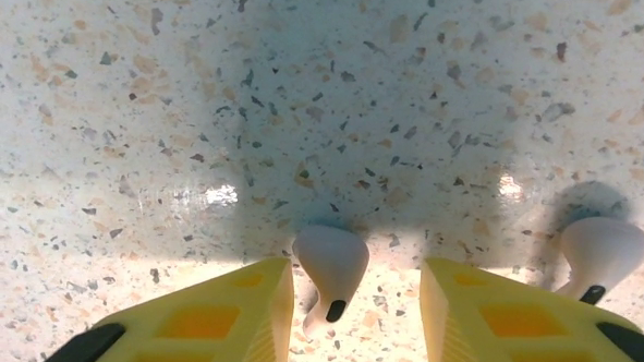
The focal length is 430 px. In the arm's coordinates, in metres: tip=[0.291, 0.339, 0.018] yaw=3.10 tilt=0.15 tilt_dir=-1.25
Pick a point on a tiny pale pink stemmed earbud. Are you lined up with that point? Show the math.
Tiny pale pink stemmed earbud: pixel (330, 263)
Where the gripper would land: (356, 279)
Offset right in the picture ~ -0.005 m
Offset up in the picture ~ 0.005 m
Picture right, in the arm's axes = (cos(yaw), sin(yaw)) = (cos(3.10), sin(3.10)) = (-0.999, 0.042)
Picture up, in the arm's axes = (-sin(yaw), cos(yaw)) = (-0.042, -0.999)
Move = offset right * picture right + offset up * picture up = -0.005 * (-0.999, 0.042) + 0.005 * (-0.042, -0.999) = (0.005, -0.005) m
New position = tip + move = (0.291, 0.339) + (0.005, -0.005) = (0.296, 0.334) m
Length of the move = sqrt(0.005**2 + (-0.005)**2) = 0.007 m
Lined up (within 0.02 m)? 0.007 < 0.02, so yes
